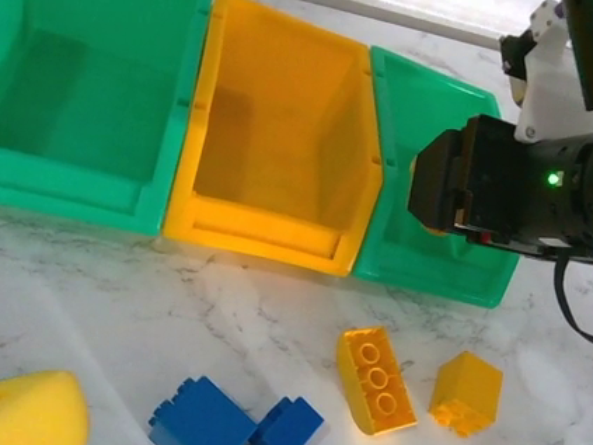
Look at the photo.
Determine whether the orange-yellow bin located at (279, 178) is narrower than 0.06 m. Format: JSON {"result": false}
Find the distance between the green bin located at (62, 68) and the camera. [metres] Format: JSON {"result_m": 0.378}
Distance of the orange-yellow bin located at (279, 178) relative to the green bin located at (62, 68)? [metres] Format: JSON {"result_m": 0.168}
